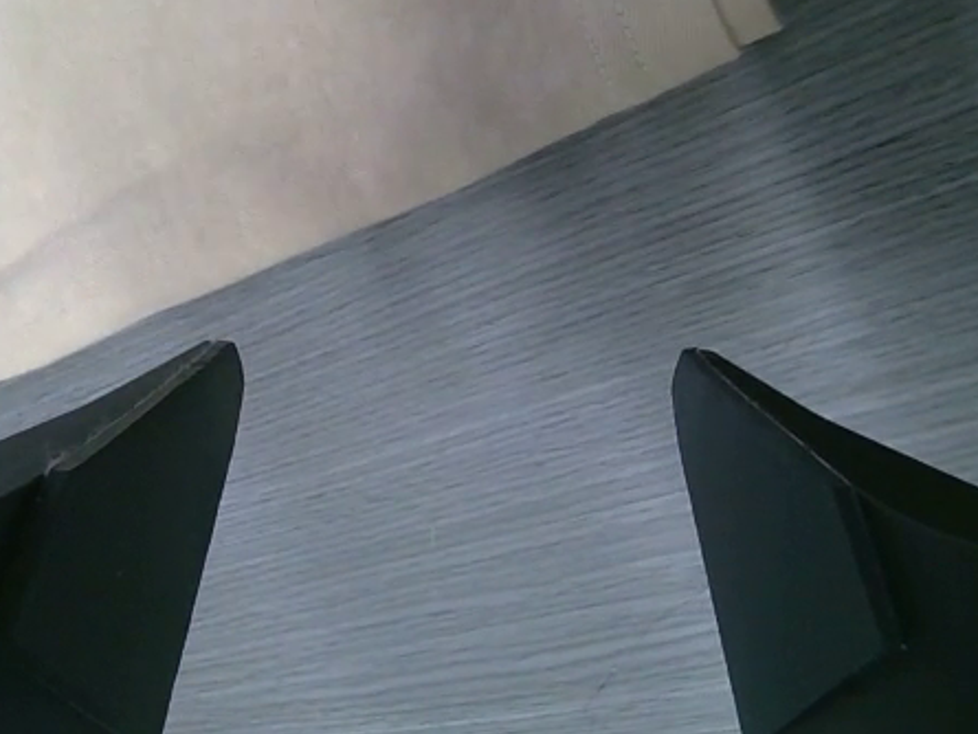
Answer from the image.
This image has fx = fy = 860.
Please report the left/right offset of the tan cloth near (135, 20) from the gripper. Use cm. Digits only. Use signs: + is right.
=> -7.6
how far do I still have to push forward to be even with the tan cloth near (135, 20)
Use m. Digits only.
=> 0.091
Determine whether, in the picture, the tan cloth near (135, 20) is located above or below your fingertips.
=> above
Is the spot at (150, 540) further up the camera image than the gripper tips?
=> no
